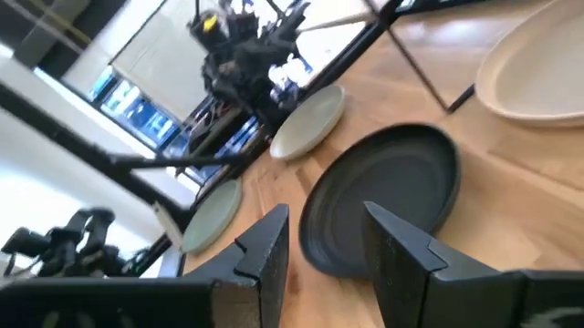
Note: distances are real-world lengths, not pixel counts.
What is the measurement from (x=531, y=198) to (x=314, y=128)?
16.55 inches

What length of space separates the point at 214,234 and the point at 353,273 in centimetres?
38.8

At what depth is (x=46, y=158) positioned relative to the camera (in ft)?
9.603

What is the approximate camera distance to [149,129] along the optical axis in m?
3.370

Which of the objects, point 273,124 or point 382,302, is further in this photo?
point 273,124

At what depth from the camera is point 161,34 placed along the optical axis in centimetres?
287.9

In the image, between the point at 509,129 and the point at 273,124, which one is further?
the point at 273,124

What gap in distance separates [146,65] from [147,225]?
69.43 inches

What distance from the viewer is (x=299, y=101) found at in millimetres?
735

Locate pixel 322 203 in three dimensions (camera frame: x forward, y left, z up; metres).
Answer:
(0.383, -0.031, -0.050)

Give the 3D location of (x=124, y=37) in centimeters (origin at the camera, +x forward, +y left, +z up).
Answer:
(297.1, 175.9, 128.7)

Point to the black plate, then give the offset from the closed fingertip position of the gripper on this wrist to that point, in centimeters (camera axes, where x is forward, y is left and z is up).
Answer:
(388, 197), offset (21.8, -8.9, -1.8)

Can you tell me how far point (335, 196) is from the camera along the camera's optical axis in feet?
1.257

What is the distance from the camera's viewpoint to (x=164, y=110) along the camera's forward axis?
325.0cm

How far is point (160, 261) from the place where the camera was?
78.0 centimetres

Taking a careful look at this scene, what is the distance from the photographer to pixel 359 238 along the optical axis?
1.044 feet

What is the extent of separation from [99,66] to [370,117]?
11.521 ft

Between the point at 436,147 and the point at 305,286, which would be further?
the point at 305,286
